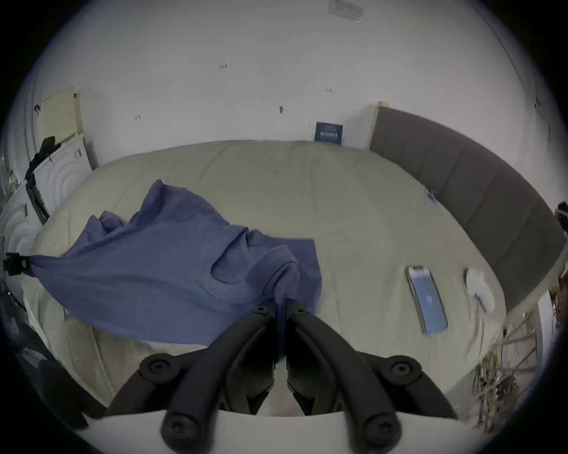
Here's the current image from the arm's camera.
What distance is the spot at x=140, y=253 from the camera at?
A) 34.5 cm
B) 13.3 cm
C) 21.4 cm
C
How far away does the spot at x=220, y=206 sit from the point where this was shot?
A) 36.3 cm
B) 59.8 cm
A
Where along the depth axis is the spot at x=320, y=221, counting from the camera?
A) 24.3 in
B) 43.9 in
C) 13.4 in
C
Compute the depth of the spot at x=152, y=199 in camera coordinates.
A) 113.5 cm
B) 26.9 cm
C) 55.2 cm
B
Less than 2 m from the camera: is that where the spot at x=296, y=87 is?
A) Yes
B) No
A
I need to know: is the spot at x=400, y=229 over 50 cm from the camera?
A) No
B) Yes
A
